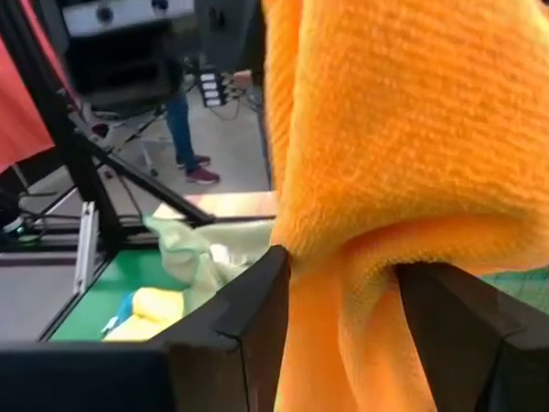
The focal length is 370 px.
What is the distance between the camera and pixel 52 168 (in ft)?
11.638

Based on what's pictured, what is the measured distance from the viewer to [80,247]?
26.12 inches

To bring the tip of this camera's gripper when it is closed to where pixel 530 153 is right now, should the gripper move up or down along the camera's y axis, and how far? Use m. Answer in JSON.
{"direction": "up", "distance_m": 0.030}

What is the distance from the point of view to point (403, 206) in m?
0.088

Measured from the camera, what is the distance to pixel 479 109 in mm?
77

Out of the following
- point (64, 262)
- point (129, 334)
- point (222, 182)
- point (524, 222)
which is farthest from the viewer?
point (222, 182)

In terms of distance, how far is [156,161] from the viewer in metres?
3.146

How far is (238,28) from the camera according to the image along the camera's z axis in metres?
0.123

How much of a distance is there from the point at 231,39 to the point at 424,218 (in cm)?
8.7

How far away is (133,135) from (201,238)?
3.145 meters

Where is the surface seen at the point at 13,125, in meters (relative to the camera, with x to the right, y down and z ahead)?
(-2.033, -0.631, 3.063)

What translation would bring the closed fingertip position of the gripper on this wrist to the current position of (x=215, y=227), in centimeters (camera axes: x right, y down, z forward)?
(-11.8, 1.8, 53.4)

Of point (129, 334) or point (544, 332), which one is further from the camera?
point (129, 334)

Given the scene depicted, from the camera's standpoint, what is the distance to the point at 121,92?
14.0 cm

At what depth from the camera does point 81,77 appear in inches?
5.34

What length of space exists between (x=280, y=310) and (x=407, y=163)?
4.6cm

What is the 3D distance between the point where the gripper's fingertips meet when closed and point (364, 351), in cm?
2.7

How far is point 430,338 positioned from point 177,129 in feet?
9.149

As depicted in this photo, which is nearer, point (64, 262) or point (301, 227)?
point (301, 227)

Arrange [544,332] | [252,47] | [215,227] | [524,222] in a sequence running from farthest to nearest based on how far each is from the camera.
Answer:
[215,227] → [252,47] → [524,222] → [544,332]

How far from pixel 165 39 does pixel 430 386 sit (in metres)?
0.138

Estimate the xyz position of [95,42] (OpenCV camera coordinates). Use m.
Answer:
(-0.062, -0.057, 0.134)

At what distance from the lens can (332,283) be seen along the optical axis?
10.8 centimetres

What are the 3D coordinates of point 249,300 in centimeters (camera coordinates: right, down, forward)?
(-0.5, 1.8, 7.2)

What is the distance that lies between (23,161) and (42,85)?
3.169 meters

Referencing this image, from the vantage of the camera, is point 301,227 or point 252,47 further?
point 252,47

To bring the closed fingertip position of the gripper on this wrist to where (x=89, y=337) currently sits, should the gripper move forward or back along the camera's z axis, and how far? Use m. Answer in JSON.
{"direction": "forward", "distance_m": 0.448}
